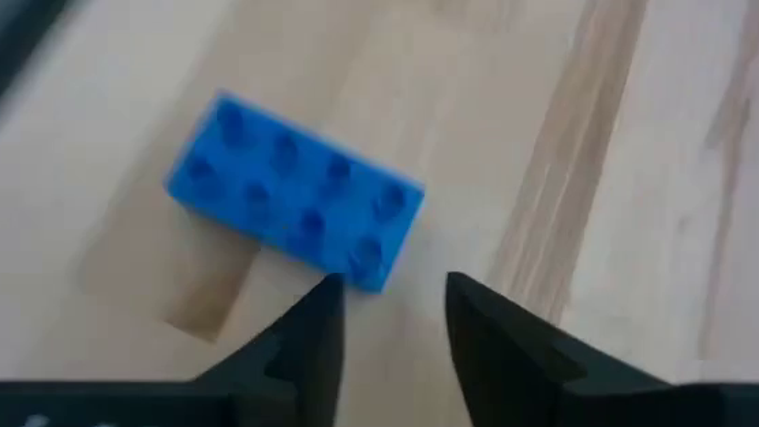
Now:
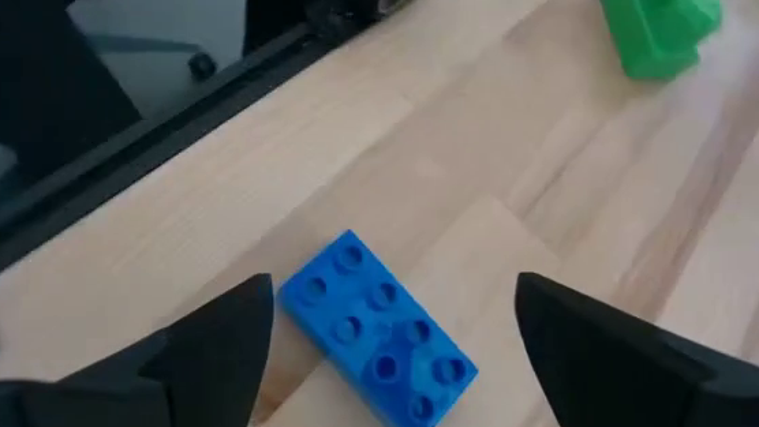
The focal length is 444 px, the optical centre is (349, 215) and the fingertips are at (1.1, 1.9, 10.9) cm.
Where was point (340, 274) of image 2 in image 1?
[228, 148]
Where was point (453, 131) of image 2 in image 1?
out of view
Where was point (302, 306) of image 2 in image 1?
[204, 200]
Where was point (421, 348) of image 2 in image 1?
[347, 192]
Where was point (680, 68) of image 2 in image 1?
out of view
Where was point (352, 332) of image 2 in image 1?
[267, 204]
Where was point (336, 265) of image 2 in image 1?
[219, 139]
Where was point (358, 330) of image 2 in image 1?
[271, 199]
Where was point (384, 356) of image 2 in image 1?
[309, 215]
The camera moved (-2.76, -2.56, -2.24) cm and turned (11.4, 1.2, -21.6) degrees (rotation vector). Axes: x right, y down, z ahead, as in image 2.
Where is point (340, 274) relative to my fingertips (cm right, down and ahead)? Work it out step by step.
In image 1: (228, 148)
Lens distortion: small
With the camera's turn undone = (228, 148) rotated by (-11.4, -1.2, 21.6) degrees = (237, 194)
Parallax in x = 237 - 340 = -103 px
Pixels from centre = 237 - 349 = -112 px
Depth = (focal length * move right - pixels from centre * move ahead) / parallax = (444 * (-2.76) - (-112) * (-2.24)) / (-103) = (-1225.44 - 250.88) / (-103) = -1476.32 / (-103) = 14.3 cm
Right of the camera = (x - centre x) * depth / focal length = (340 - 349) * 14.3 / 444 = -0.3 cm
Down from the camera = (y - centre y) * depth / focal length = (274 - 215) * 14.3 / 444 = 1.9 cm
Offset = (right, down, depth) - fingertips = (-0.3, 1.9, 14.3) - (1.1, 1.9, 10.9) = (-1.4, 0.0, 3.4) cm
Would closing now pinch that exact spot? no
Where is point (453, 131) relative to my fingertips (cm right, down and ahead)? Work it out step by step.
In image 1: out of view, so can't triangulate
Depth ≈ 20.2 cm
Right of the camera = (x - centre x) * depth / focal length = (453 - 349) * 20.2 / 444 = 4.7 cm
Down from the camera = (y - centre y) * depth / focal length = (131 - 215) * 20.2 / 444 = -3.8 cm
Offset = (right, down, depth) - fingertips = (4.7, -3.8, 20.2) - (1.1, 1.9, 10.9) = (3.6, -5.7, 9.3) cm
Would closing now pinch that exact spot? no
